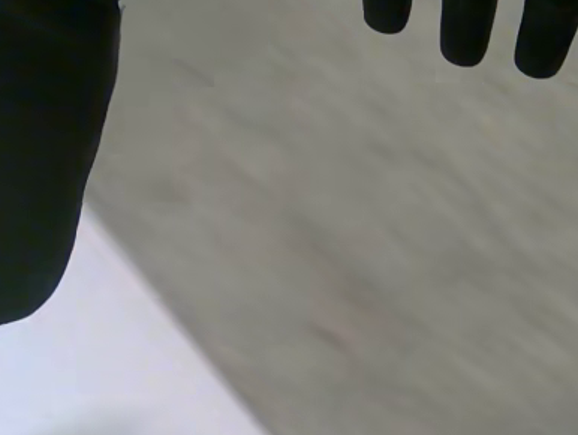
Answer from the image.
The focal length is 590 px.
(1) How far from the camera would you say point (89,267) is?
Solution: approximately 51.9 centimetres
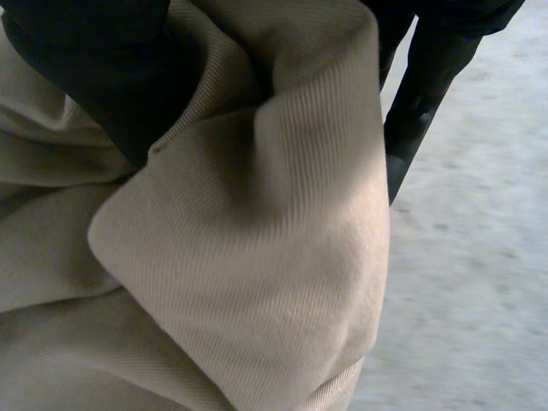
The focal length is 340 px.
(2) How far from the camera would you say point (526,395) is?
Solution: approximately 45.6 centimetres
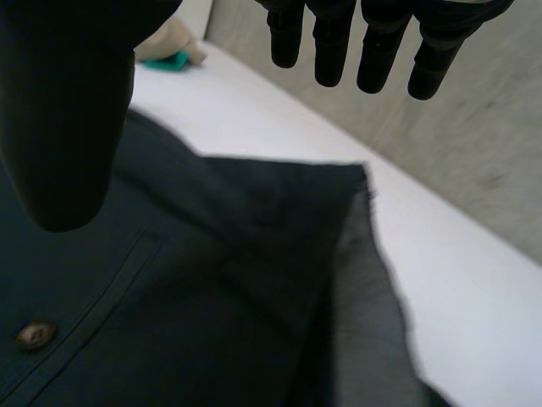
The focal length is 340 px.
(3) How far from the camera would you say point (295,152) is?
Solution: approximately 51.3 centimetres
